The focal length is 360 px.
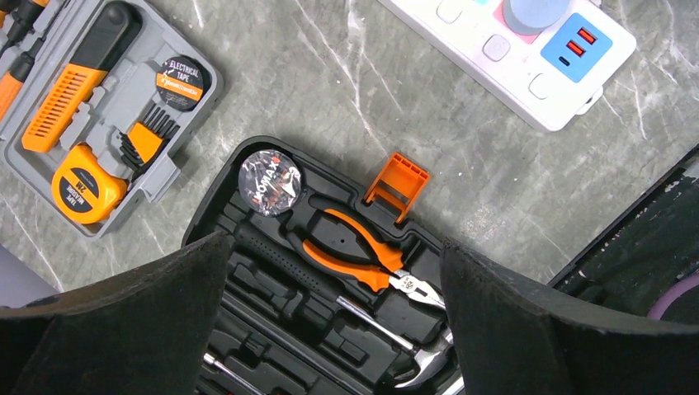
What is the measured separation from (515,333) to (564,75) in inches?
8.95

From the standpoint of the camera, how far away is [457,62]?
0.27 m

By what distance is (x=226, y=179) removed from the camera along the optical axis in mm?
289

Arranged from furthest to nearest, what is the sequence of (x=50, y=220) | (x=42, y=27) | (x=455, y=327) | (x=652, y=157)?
(x=50, y=220), (x=42, y=27), (x=652, y=157), (x=455, y=327)

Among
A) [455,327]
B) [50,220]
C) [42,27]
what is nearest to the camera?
[455,327]

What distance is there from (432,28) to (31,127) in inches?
13.85

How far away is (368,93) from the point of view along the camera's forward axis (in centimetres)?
29.4

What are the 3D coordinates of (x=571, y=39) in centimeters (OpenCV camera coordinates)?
(15.0, -10.7, 24.0)

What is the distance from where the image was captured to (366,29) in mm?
286

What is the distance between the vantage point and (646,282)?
0.939 ft

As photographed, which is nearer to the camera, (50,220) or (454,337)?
(454,337)

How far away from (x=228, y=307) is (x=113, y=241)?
0.14 meters

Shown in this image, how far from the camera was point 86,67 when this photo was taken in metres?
0.30

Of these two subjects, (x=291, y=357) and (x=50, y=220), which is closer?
(x=291, y=357)

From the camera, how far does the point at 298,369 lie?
31.8 cm

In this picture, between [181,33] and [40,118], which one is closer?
[181,33]

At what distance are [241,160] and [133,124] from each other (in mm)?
108

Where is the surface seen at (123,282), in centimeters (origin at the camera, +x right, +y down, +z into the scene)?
(-5.8, 2.2, 9.0)

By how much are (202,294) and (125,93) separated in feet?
0.86

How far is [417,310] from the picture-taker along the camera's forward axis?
291 millimetres

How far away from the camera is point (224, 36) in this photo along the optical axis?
302mm

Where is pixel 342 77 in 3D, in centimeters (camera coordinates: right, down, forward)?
(-0.6, -9.9, 29.4)

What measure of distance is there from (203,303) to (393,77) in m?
0.23
